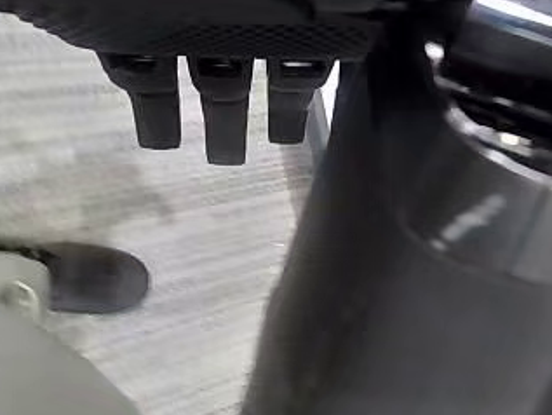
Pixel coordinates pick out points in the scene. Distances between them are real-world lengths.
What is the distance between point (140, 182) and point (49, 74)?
0.492 feet

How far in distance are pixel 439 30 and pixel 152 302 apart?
1.908 feet

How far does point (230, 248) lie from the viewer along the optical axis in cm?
64.2

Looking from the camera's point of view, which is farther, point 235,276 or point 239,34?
point 235,276

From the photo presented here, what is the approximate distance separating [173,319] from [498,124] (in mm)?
588

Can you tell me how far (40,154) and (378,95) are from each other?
562mm

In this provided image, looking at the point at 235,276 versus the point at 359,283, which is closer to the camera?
the point at 359,283

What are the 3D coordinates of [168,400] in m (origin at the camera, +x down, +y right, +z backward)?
(0.210, -0.119, -0.614)

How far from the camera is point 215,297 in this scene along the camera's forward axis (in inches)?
24.97

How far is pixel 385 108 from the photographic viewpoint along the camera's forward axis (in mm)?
64

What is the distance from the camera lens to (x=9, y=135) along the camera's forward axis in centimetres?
55.0

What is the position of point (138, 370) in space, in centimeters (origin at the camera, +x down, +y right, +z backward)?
(17.5, -14.9, -60.1)

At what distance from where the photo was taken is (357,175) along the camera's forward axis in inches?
2.73

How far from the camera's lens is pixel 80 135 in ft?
1.889

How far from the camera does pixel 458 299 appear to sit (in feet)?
0.222

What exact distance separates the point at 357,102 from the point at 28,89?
569mm

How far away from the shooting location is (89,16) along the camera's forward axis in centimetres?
7.0

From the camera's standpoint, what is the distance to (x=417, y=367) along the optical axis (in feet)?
0.248

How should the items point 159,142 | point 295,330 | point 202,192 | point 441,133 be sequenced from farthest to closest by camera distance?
1. point 202,192
2. point 159,142
3. point 295,330
4. point 441,133

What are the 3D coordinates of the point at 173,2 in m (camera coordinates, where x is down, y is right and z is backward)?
(-0.026, -0.013, -0.066)

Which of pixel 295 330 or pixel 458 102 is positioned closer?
pixel 458 102

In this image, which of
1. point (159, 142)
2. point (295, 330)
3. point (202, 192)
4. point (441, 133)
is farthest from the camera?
point (202, 192)
